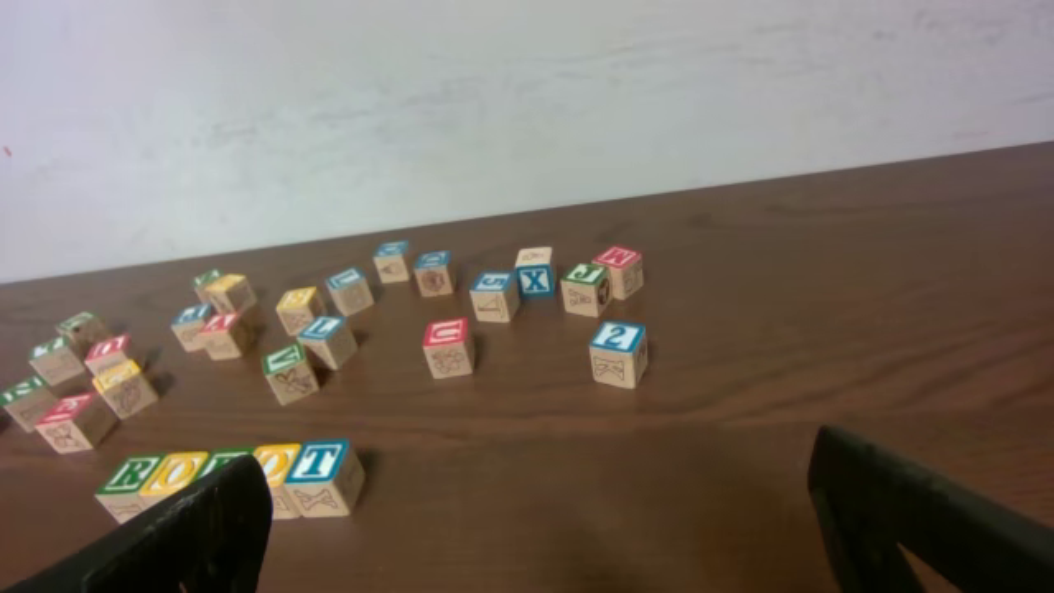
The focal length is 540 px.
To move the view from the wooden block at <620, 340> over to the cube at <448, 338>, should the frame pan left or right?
Left.
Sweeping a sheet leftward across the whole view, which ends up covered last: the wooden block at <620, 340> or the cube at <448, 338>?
The cube.
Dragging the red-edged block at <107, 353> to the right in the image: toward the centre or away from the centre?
Toward the centre.
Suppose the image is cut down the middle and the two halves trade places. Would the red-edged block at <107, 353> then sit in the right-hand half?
Yes.
